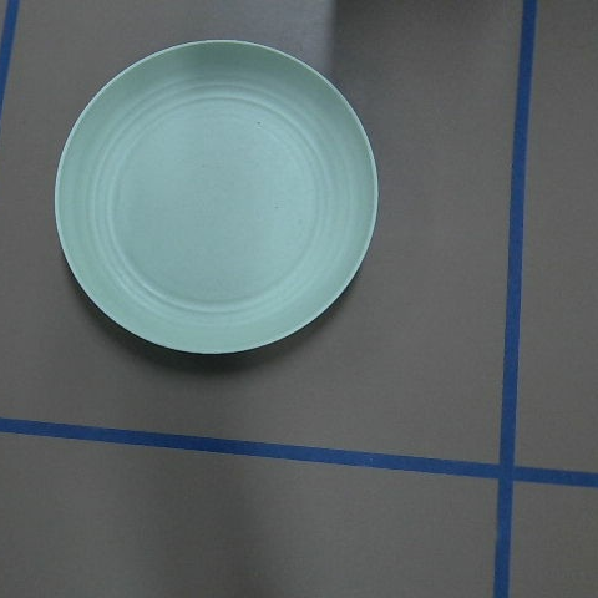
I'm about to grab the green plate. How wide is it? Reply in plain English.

Best guess: 9.4 in.

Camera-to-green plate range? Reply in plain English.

I'd estimate 17.2 in.

